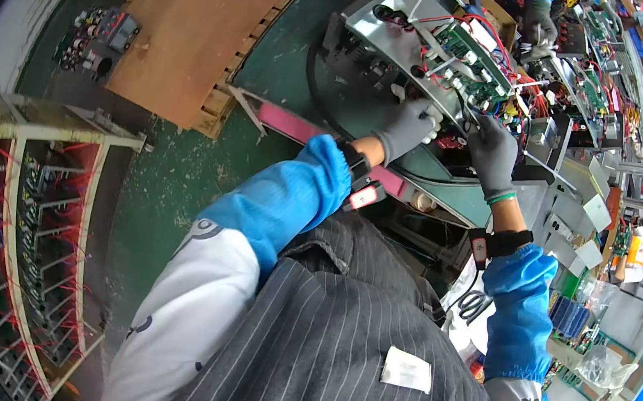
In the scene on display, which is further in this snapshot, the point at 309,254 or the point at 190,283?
the point at 309,254

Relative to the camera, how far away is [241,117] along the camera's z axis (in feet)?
3.805

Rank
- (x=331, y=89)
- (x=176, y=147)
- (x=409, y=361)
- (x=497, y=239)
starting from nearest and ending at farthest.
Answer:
(x=409, y=361), (x=497, y=239), (x=331, y=89), (x=176, y=147)

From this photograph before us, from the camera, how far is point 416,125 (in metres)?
0.343

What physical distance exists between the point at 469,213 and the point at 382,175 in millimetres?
459

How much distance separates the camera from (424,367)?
164mm

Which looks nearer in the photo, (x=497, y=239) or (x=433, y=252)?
(x=497, y=239)

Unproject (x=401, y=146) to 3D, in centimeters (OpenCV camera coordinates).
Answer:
(11.3, -7.7, 33.9)

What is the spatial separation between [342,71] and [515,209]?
447mm

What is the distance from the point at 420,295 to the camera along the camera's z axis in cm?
34.8

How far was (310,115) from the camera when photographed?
0.517m

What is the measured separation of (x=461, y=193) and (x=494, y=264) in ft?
1.026

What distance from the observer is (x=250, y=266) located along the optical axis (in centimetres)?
23.3

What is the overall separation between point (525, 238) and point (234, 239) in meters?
0.408

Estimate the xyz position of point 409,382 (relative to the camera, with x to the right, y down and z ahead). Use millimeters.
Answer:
(67, 138, 145)

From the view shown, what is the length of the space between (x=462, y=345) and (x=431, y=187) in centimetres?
50.2

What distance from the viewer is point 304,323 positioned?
6.95 inches

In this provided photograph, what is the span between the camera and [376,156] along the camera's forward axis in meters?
0.334

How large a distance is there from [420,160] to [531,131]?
0.897 ft

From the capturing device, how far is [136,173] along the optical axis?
3.671 feet

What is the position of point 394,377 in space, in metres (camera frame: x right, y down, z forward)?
(0.054, 0.131, 0.148)

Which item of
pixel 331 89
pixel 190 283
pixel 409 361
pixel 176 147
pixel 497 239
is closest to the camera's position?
pixel 409 361
